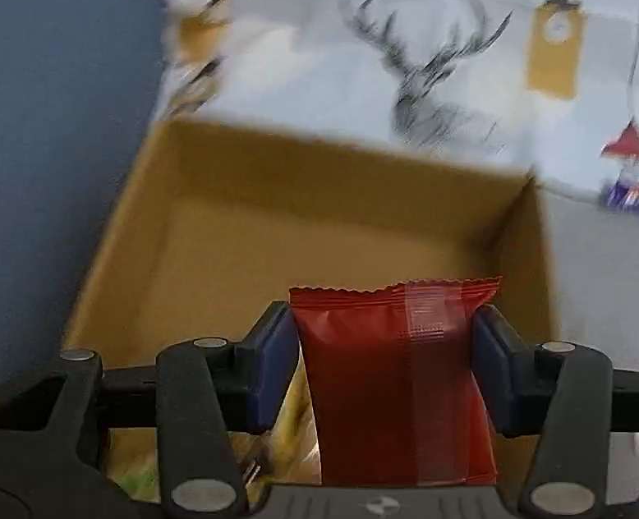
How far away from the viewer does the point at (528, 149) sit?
588mm
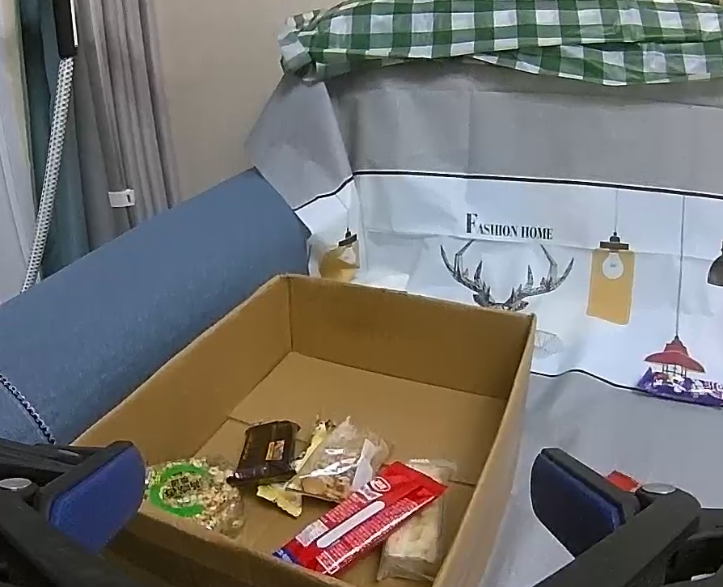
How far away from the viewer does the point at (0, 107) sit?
1047mm
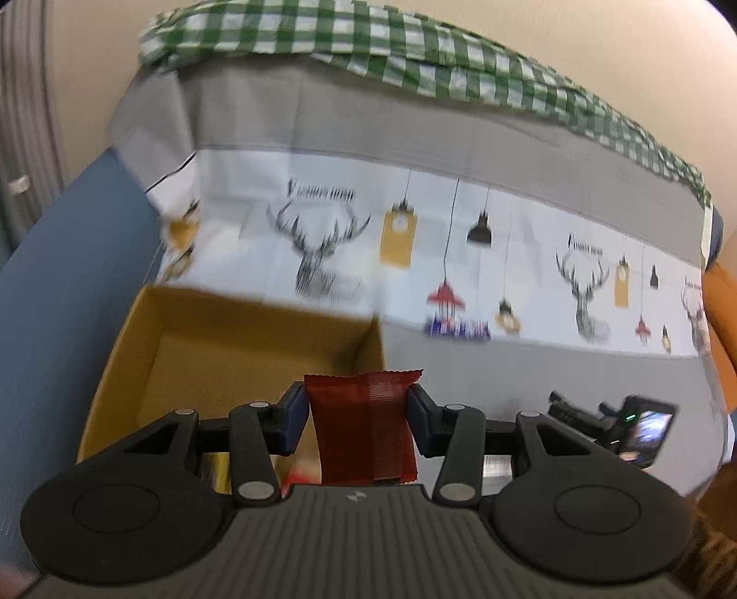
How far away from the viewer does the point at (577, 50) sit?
504mm
